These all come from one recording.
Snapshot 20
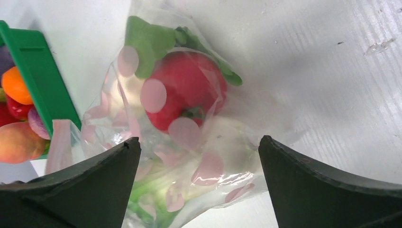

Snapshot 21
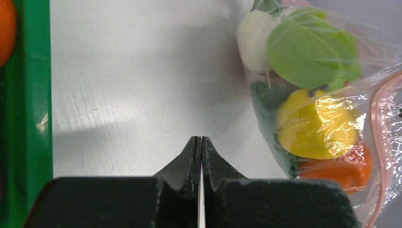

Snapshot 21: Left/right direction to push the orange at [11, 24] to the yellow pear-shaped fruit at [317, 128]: right.
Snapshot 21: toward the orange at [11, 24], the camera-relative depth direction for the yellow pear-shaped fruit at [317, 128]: closer
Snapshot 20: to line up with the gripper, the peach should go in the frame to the right.
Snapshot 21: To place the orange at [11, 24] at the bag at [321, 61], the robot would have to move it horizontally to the right in the image.
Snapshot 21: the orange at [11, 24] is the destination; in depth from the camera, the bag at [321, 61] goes closer
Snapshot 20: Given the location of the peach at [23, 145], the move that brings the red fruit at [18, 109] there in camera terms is 3.4cm right, 6.4cm down and 3.1cm back.
